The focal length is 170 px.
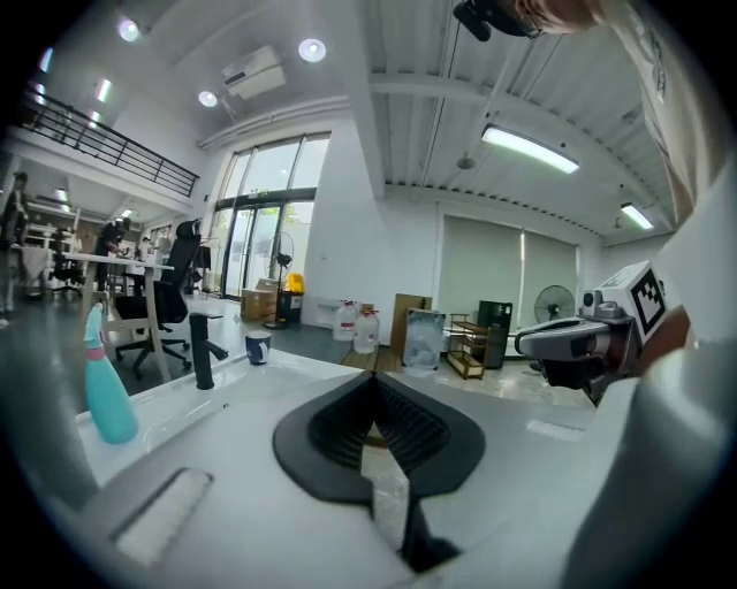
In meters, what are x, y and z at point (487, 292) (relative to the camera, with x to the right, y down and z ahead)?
(1.939, 0.038, 2.617)

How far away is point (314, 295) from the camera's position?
9.496ft

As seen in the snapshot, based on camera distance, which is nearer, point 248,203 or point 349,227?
point 349,227

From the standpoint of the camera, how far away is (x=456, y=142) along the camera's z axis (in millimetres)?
1507

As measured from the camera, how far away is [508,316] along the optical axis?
214.5 centimetres

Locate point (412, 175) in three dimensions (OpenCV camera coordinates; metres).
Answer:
(0.624, -1.749, 2.338)

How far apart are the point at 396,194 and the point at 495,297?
2415mm

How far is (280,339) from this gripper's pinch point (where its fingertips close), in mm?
2196

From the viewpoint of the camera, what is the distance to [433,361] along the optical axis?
213.6cm

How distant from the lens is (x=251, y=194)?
335.7 centimetres

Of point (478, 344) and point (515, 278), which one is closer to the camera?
point (478, 344)

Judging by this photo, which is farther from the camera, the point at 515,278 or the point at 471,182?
the point at 515,278

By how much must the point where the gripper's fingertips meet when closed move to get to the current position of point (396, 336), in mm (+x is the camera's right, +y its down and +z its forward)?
(388, 673, 2580)

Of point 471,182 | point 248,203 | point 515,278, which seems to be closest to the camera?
point 471,182

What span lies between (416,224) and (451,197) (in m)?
0.797

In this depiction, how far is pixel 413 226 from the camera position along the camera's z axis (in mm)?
2701

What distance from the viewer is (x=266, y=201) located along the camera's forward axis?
331.1 cm

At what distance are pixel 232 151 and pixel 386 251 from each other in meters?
5.439

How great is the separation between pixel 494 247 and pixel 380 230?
6.515 feet

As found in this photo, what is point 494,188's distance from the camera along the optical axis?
85.52 inches

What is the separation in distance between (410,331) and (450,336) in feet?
2.739

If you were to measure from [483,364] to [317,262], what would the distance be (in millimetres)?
2907

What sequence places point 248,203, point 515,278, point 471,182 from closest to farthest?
point 471,182, point 515,278, point 248,203

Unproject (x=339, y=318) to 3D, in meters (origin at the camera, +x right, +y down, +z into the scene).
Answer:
(-0.414, 0.353, 2.193)

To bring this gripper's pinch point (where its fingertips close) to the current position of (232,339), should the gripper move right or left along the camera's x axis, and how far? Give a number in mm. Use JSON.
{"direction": "left", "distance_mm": 1520}

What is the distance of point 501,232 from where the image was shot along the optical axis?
8.495 ft

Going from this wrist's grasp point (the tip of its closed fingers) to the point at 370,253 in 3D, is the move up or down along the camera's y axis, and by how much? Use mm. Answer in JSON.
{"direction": "up", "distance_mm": 653}
